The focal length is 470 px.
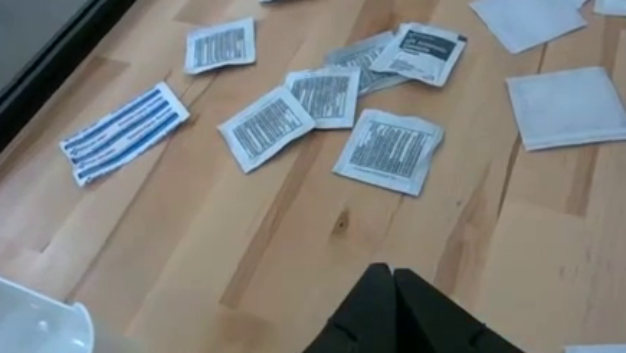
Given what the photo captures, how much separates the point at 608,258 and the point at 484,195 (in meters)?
0.071

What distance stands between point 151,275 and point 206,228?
42mm

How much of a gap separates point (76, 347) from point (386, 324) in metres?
0.244

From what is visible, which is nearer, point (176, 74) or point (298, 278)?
point (298, 278)

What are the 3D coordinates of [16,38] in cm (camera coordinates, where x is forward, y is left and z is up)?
(207.1, 122.0, 56.7)

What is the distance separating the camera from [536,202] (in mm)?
250

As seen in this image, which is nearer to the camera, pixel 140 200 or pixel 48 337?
pixel 48 337

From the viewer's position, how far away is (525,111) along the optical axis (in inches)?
11.23

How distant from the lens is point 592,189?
0.806 feet

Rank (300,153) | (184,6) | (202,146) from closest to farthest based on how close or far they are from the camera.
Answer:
(300,153), (202,146), (184,6)

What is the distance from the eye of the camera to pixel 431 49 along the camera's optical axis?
0.328 meters

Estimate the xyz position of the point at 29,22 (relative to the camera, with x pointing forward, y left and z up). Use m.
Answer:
(2.112, 1.189, 0.645)

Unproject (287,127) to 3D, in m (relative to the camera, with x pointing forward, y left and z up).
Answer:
(0.316, 0.017, 0.032)

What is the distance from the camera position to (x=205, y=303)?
26.3 cm

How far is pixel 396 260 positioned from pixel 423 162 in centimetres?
6.5

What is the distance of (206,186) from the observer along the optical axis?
310 mm

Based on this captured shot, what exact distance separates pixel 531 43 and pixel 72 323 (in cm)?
33.4

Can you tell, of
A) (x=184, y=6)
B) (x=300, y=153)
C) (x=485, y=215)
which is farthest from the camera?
(x=184, y=6)

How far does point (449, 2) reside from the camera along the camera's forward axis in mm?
359

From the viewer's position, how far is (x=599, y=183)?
0.247 meters

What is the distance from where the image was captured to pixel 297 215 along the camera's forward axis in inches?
11.09

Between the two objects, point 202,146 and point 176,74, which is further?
point 176,74

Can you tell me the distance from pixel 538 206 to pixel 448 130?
75 mm
